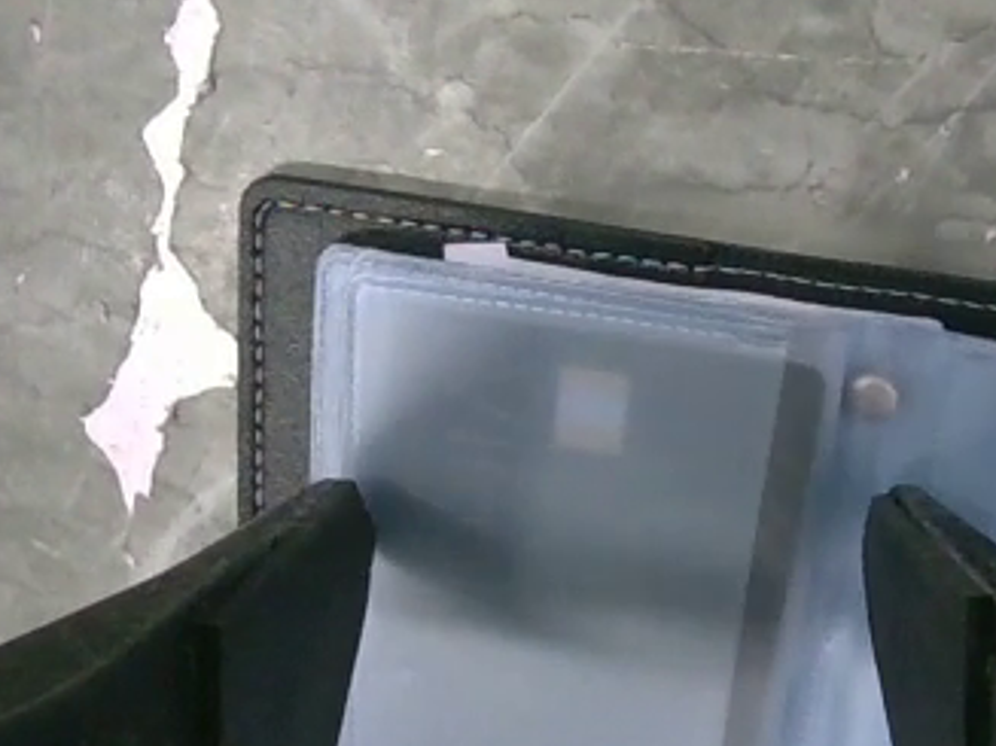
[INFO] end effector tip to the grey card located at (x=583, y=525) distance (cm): 0.8
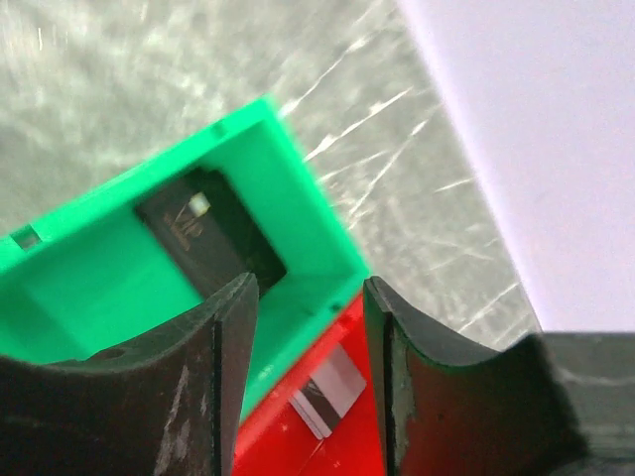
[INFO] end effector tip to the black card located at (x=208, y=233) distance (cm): 12.6
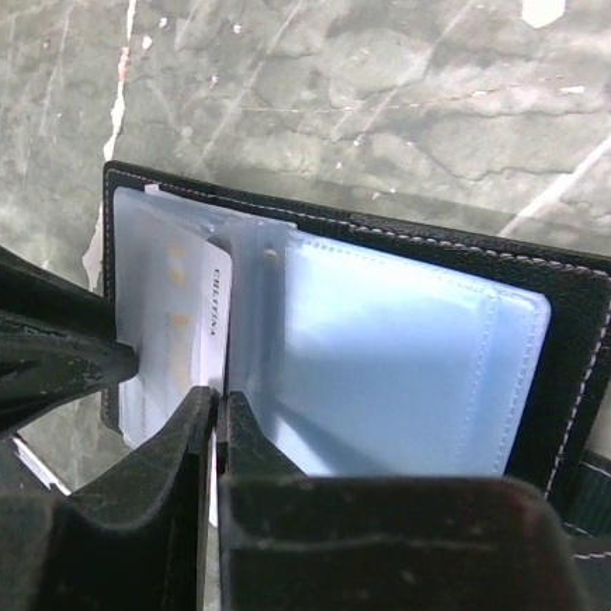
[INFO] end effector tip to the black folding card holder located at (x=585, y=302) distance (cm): 8.6
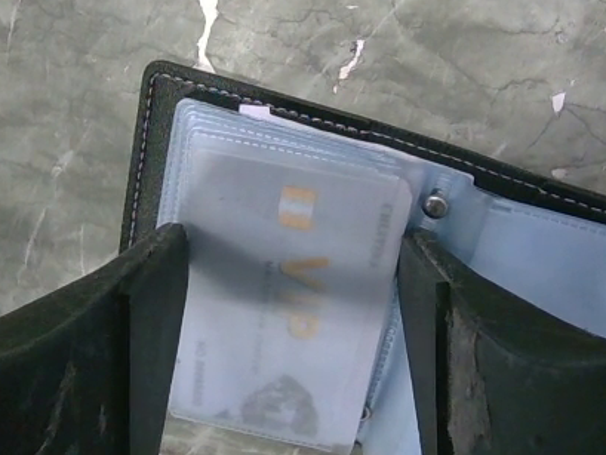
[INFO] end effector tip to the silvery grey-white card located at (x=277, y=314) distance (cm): 2.4
